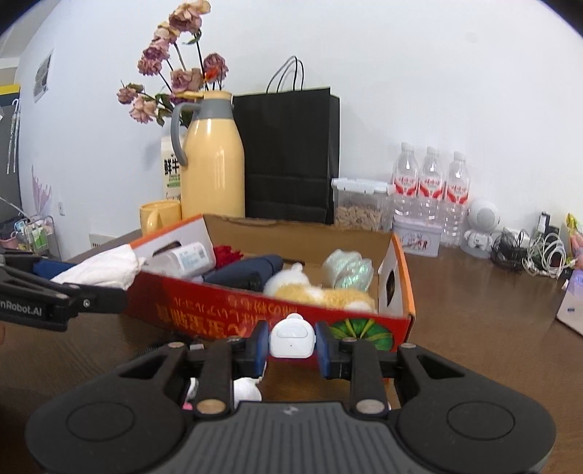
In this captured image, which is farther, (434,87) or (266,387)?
(434,87)

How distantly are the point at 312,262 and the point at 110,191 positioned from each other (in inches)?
40.38

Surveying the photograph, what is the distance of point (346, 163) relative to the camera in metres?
0.628

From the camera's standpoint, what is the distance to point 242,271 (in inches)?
10.88

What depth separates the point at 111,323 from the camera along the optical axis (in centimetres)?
26.5

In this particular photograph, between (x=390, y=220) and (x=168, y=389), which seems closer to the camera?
(x=168, y=389)

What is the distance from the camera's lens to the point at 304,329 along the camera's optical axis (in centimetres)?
12.1

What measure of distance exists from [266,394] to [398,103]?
2.110 feet

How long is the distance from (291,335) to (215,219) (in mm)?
374

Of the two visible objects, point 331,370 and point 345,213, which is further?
point 345,213

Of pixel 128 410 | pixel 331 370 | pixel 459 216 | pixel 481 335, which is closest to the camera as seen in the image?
pixel 128 410

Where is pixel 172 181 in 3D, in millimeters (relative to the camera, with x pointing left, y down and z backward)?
(296, -204, -606)

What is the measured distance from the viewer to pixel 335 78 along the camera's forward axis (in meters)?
0.551

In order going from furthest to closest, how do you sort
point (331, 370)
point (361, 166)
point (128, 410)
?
point (361, 166)
point (331, 370)
point (128, 410)

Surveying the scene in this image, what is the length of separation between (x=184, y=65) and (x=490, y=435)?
1000mm

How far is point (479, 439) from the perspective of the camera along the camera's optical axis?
0.123 feet

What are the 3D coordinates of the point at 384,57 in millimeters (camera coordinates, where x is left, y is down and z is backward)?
(-224, -497, -487)

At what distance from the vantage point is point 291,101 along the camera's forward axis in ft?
1.682

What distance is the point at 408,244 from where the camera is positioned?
510 millimetres

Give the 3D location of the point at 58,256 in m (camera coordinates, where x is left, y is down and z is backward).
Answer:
(1.603, -0.051, -1.349)

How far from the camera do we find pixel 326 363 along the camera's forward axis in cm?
9.6

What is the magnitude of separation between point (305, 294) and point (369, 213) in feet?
1.119

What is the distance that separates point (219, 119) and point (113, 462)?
552 millimetres
